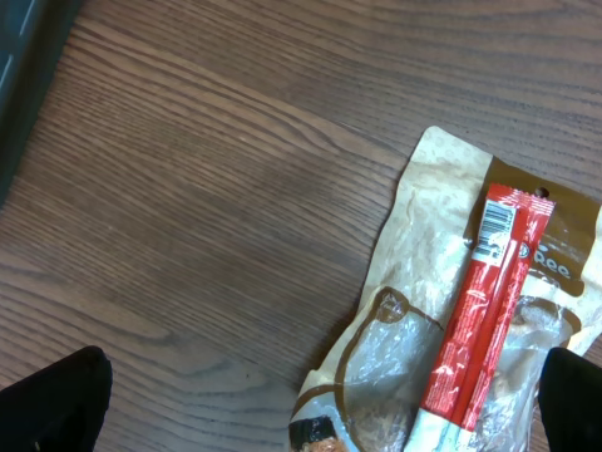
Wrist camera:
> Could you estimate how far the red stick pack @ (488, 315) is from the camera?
The camera's distance to the red stick pack @ (488, 315) comes out to 20.4 centimetres.
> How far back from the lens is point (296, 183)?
Relative to the camera, point (296, 183) sits at a depth of 25.6 centimetres.
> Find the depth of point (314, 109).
The range from the camera to point (314, 109) is 25.6 centimetres.
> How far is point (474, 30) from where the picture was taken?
The z-distance from the camera to point (474, 30) is 24.6 centimetres.
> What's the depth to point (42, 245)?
Looking through the camera, point (42, 245) is about 27.4 centimetres away.
